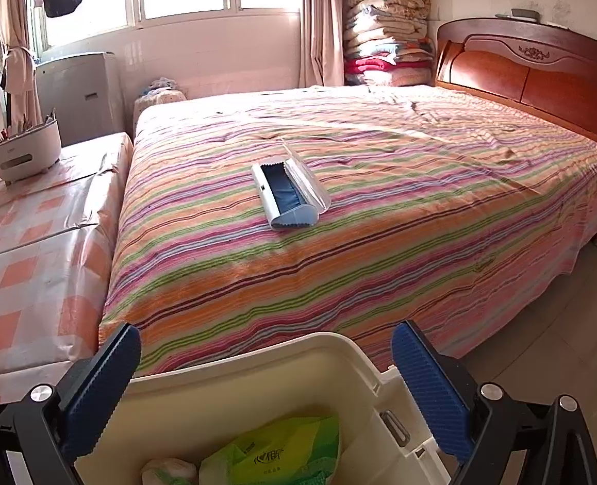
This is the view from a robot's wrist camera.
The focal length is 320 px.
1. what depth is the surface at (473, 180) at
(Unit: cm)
That's 47.2 cm.
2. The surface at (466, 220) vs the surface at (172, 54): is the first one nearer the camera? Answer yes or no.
Yes.
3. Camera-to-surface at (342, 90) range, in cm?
Estimated at 138.1 cm.
